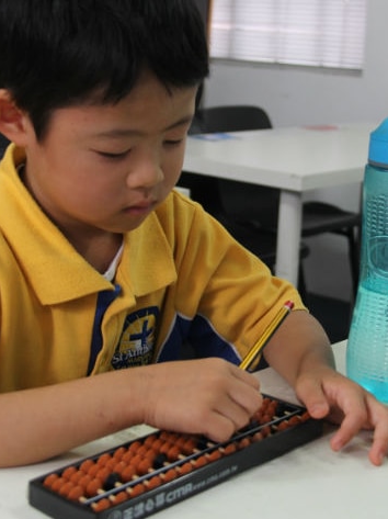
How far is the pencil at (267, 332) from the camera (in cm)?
82.1
